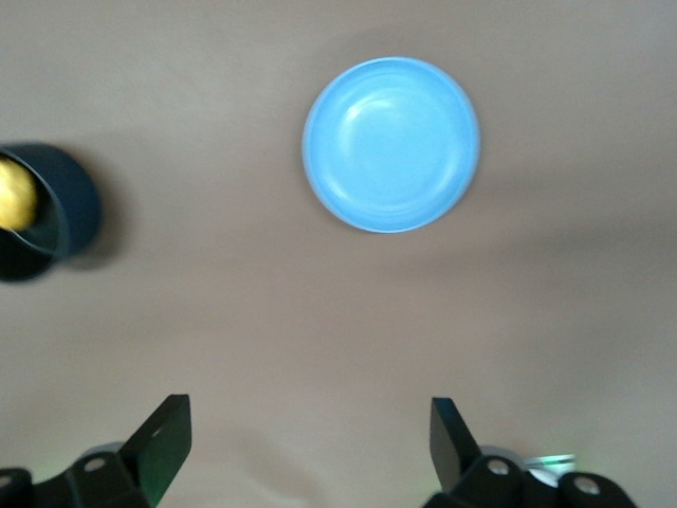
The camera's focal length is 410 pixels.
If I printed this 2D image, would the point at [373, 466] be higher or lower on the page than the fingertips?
lower

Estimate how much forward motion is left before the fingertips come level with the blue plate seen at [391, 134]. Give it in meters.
0.35 m

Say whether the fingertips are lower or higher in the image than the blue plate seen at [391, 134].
lower

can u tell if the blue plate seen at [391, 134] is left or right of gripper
right

